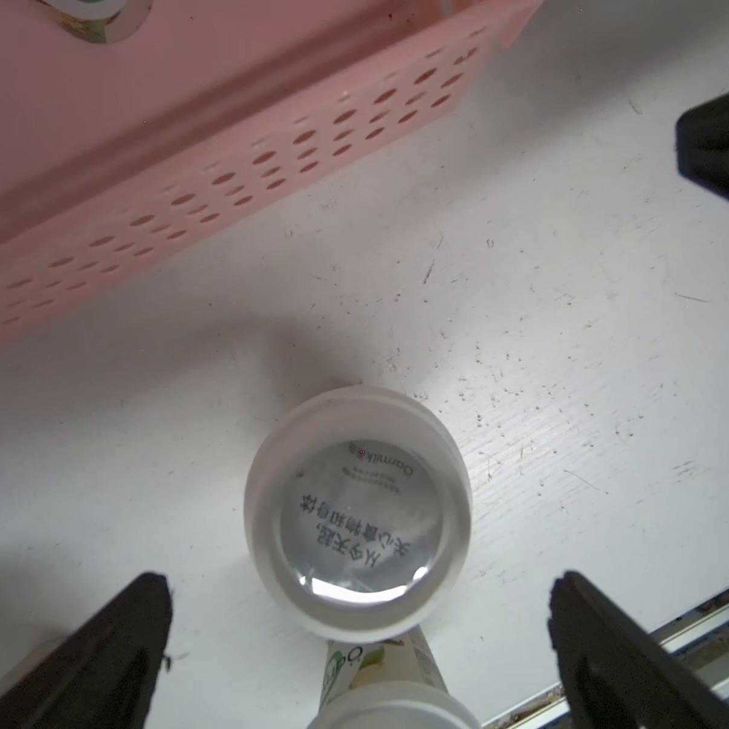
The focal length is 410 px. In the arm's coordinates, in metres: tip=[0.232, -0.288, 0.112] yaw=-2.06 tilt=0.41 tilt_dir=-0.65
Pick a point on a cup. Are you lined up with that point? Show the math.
Cup: pixel (355, 505)
Spot straight below the gripper: (356, 536)
Offset right in the image: about 0.000 m
Offset up in the image: about 0.009 m
Image right, in the arm's axes = (cos(yaw), sin(yaw)) = (cos(-2.06), sin(-2.06)) = (-0.470, -0.883)
Image up, in the arm's axes = (-sin(yaw), cos(yaw)) = (0.883, -0.470)
Move = offset right * image right + offset up * image up = 0.000 * (-0.470, -0.883) + 0.009 * (0.883, -0.470) = (0.008, -0.004) m
New position = tip + move = (0.232, -0.288) + (0.008, -0.004) = (0.240, -0.292) m
Length of the move = sqrt(0.008^2 + (-0.004)^2) = 0.009 m
Lined up (within 0.02 m)? 0.009 < 0.02, so yes
